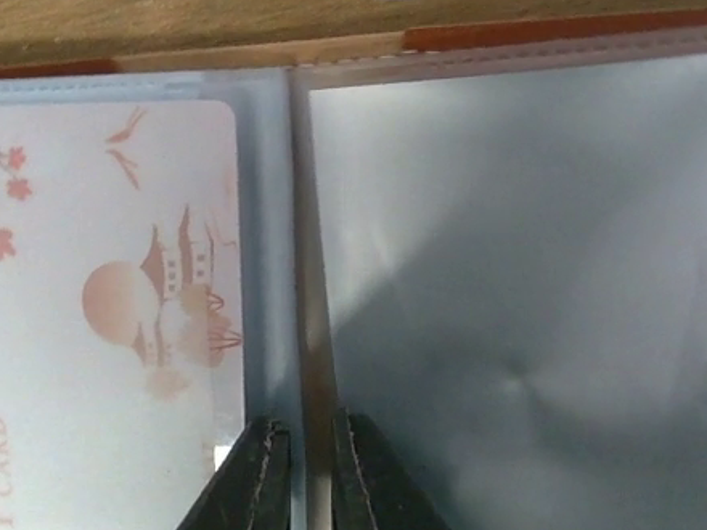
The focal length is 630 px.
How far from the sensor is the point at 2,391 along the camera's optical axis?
97 millimetres

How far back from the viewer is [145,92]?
0.08 metres

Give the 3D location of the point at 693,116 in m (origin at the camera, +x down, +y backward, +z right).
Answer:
(-0.018, -0.079, 0.042)

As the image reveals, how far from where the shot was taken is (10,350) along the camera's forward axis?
95 millimetres

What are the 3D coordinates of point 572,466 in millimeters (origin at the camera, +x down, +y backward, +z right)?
(28, -91, 30)

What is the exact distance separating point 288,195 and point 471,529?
57mm

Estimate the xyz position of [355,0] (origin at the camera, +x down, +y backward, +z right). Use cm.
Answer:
(-3.8, -8.8, 0.0)

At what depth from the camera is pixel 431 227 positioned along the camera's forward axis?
86 millimetres

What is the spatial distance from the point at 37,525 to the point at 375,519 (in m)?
0.07

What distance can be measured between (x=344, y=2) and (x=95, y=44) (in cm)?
4.0

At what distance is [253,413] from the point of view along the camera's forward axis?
0.09 meters

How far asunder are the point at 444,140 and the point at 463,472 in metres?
0.05

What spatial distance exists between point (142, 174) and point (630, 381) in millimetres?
73

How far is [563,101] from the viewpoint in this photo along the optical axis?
8.1 cm

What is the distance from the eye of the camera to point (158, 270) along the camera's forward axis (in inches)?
3.51

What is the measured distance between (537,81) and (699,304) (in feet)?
0.12

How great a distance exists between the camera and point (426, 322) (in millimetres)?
89

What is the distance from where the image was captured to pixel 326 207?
8.7 cm
